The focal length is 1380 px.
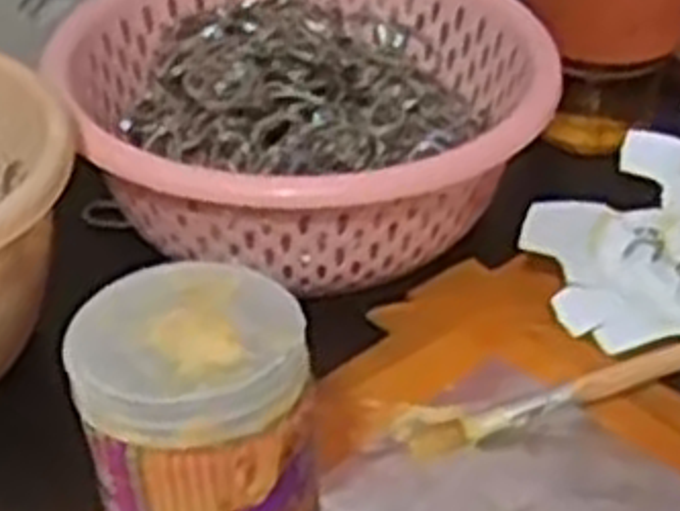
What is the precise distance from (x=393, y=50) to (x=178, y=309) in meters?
0.33

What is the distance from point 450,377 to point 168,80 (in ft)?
0.64

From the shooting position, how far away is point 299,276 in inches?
23.13

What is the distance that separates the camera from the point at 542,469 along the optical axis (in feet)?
1.71

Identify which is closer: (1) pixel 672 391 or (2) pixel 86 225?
(1) pixel 672 391

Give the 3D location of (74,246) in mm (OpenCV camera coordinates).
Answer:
(-125, -4, 657)

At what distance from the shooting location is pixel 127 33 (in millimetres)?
667

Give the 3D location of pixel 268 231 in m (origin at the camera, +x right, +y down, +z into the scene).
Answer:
(-0.029, -0.009, 0.567)

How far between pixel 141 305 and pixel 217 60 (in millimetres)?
285

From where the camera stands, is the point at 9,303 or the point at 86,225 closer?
the point at 9,303

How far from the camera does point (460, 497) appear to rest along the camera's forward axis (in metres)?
0.50

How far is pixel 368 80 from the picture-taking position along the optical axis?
674 millimetres

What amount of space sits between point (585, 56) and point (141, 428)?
37.1cm

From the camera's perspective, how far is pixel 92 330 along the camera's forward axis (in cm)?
38.4

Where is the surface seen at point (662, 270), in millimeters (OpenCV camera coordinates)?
(140, 7, 589)

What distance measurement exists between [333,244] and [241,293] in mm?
179

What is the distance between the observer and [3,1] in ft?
2.16

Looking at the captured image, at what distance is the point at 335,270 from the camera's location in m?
0.58

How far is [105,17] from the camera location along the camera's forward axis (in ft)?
2.15

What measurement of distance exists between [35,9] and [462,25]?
0.20m
